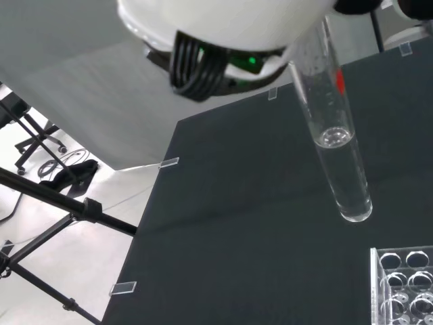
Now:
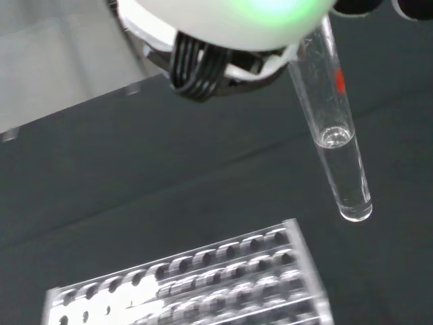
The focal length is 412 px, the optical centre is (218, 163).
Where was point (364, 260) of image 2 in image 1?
out of view
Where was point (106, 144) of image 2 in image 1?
[384, 108]
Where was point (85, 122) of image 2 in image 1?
[355, 84]
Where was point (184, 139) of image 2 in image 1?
out of view
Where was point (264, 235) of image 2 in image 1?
out of view
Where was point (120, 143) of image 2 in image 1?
[402, 107]
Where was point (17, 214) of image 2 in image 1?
[296, 169]
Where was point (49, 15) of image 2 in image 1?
out of view
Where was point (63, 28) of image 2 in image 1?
out of view
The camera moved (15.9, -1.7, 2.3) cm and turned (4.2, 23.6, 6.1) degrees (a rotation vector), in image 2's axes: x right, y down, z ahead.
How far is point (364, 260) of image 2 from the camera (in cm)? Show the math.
Match in image 1: out of view, so can't triangulate
Depth by eye ≈ 42.7 cm
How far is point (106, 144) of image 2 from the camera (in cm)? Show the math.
Match in image 1: (384, 108)
Lens distortion: small
With the camera's turn undone = (384, 108) rotated by (-4.2, -23.6, -6.1) degrees = (201, 134)
Disparity in x = 201 - 106 = 95 px
Pixels from centre = 201 - 218 = -17 px
Depth = (focal length * move right - pixels from centre * move ahead) / disparity = (412 * 15.9 - (-17) * 2.3) / 95 = (6550.8 - (-39.1)) / 95 = 6589.9 / 95 = 69.4 cm
